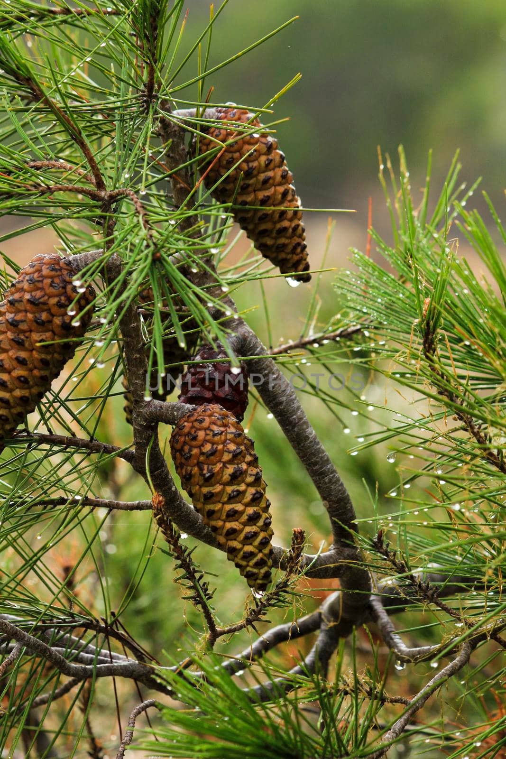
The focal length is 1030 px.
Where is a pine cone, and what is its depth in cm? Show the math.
Pixel: (227, 487)
Edges: (195, 410), (266, 587)
Size in the image = sqrt((266 - 195)^2 + (587 - 410)^2) = 191 px
Actual size: about 8.8 cm
Distance from the camera = focal length * actual size / size in the image = 1030 * 8.8 / 191 = 47.5 cm
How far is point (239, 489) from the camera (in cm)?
47.1
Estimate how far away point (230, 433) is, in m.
0.475
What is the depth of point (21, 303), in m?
0.465
